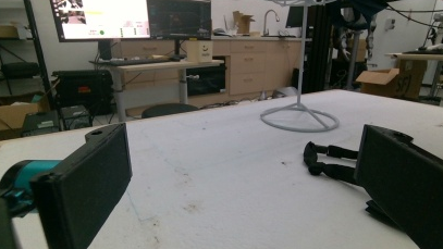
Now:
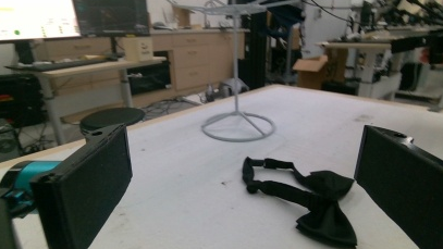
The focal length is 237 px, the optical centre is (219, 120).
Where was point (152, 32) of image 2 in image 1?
[213, 37]
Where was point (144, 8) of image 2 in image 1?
[208, 14]
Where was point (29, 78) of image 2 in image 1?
[105, 74]
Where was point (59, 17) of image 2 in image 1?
[135, 20]
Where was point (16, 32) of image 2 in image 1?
[101, 32]
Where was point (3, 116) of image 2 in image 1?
[82, 104]
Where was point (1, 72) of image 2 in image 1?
[85, 67]
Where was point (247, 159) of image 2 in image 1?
[310, 143]
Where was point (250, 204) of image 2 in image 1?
[313, 184]
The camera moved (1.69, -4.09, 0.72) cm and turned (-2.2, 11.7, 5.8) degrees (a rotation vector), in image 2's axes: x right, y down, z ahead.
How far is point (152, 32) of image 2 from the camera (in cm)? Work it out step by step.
In image 1: (213, 37)
Lens distortion: small
With the camera's turn undone = (213, 37) rotated by (2.2, -11.7, -5.8) degrees = (154, 28)
Parallax in y = 28 - 32 = -4 px, too small to triangulate
Depth by eye: about 261.6 cm
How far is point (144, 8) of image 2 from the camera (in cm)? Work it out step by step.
In image 1: (208, 14)
Lens distortion: small
With the camera's turn undone = (208, 14) rotated by (2.2, -11.7, -5.8) degrees = (146, 3)
Parallax in y = 3 - 8 = -5 px, too small to triangulate
Depth by eye: about 188.2 cm
